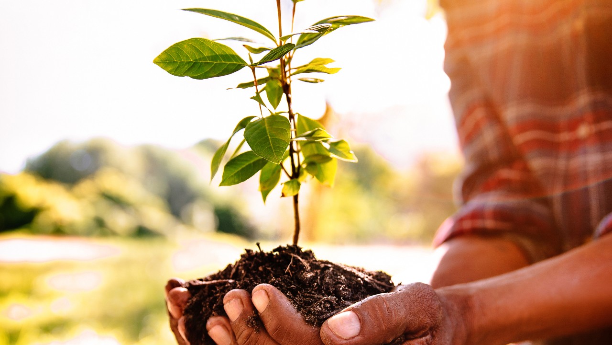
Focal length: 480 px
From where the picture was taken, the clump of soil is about 36 centimeters away.
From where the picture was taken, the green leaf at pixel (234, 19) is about 33 centimeters away.
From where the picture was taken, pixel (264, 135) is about 32 centimeters away.
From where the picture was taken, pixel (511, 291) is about 45 centimeters away.
